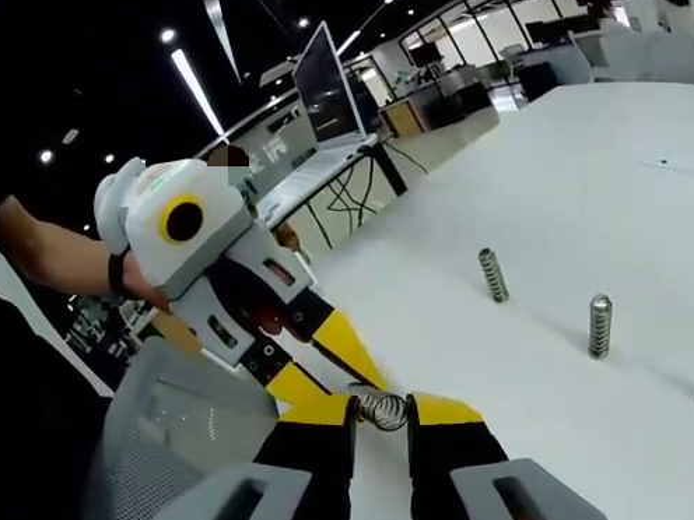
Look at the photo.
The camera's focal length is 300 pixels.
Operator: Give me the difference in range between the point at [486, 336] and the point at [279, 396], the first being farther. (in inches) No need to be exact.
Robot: About 4 inches
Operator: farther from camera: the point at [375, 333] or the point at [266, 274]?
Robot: The point at [375, 333]
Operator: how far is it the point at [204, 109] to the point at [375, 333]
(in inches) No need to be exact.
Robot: About 215 inches
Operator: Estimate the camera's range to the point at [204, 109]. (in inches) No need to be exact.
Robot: About 169 inches
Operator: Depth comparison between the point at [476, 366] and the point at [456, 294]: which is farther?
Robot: The point at [456, 294]
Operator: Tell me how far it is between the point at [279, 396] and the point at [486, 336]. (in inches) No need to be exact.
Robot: About 7 inches
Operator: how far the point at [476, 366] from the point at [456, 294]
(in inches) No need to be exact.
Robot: About 4 inches
